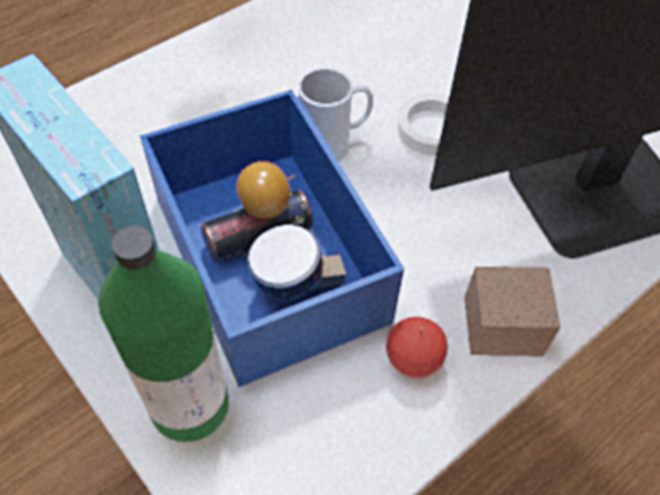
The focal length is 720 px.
For this photo, is the box at pixel (510,310) or the point at (224,47) closer to the camera?
=> The box at pixel (510,310)
The can at pixel (285,261) is how far from the camera?
=> 0.817 meters
How far does the point at (224,271) lie from the point of view of this shot?
=> 0.892 meters
nearer the camera? the point at (659,165) or the point at (76,229)
=> The point at (76,229)
How far into the scene is the point at (349,271), counting from the camera?
=> 0.897 meters
